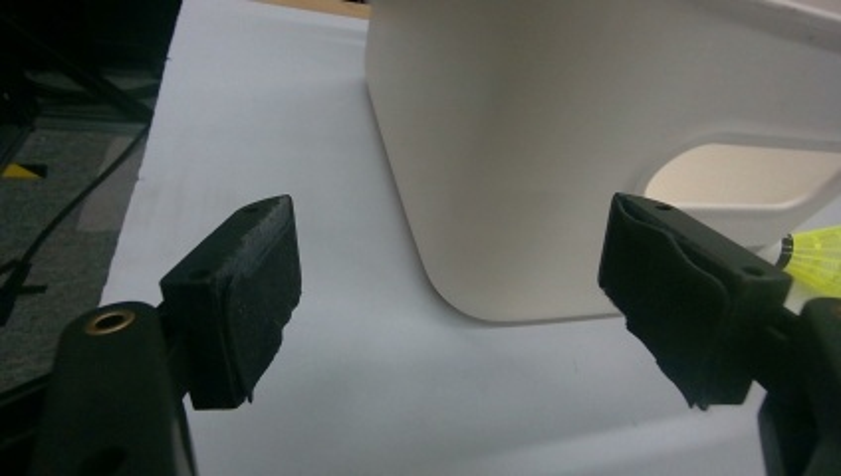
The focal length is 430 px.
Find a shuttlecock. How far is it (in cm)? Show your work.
Position in the image: (810, 248)
Opposite edges: (808, 231), (808, 286)
Span in pixels = 286 − 231 = 55 px
Real span ≈ 3.5 cm
Depth = focal length × real span ÷ span in pixels = 430 × 3.5 ÷ 55 = 27.4 cm
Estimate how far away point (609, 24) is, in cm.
9.9
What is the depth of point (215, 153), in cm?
23.7
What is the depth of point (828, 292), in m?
0.267
